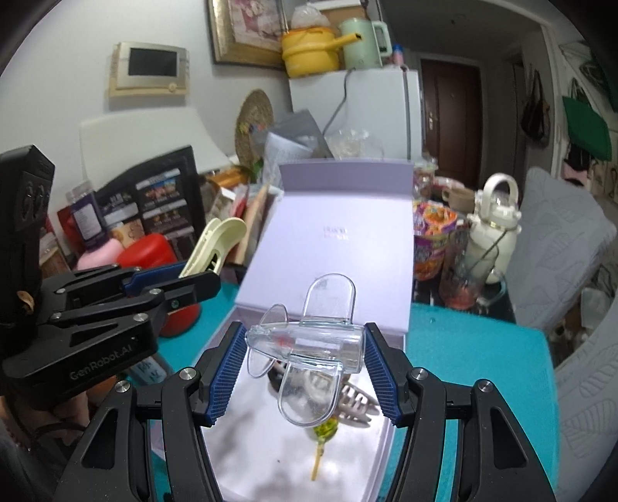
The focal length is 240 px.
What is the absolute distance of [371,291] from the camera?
0.270 meters

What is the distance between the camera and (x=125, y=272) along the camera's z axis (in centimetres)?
13.1

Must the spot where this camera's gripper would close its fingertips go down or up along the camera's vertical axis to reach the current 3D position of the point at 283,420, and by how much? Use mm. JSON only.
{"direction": "down", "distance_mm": 139}

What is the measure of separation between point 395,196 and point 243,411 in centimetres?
36.7

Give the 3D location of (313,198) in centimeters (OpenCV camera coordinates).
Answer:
(1.5, -10.9, 38.5)

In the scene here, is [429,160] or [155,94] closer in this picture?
[155,94]

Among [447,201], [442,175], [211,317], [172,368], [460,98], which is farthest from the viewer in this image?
[442,175]

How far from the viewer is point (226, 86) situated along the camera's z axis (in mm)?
584

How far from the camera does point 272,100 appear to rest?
0.805m

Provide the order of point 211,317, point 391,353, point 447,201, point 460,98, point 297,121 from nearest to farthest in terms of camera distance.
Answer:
point 391,353, point 211,317, point 297,121, point 447,201, point 460,98

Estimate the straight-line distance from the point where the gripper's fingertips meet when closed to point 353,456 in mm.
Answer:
174

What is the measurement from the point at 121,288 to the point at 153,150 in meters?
0.468

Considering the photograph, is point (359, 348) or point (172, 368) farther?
point (172, 368)

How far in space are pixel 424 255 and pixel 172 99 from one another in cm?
68.4

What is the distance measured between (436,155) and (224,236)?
377.3 centimetres

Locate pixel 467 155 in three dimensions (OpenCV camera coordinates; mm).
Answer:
(2411, -1599, 2638)

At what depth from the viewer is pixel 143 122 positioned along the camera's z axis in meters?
0.389

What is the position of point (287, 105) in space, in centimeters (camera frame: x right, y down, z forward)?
(-7.3, -71.3, 90.6)

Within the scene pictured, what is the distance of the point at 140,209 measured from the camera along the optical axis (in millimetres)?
336

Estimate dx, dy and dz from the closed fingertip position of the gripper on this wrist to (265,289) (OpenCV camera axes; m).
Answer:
(-0.052, -0.003, 0.180)

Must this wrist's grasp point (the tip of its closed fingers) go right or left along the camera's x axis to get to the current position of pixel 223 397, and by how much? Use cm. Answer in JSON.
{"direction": "left", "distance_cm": 3.1}

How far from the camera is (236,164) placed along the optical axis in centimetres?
55.9

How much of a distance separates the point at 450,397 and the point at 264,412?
0.232 metres

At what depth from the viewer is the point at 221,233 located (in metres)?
0.163

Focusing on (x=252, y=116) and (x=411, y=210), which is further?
(x=252, y=116)

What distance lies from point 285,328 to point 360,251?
217 millimetres

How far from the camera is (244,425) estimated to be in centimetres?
22.0
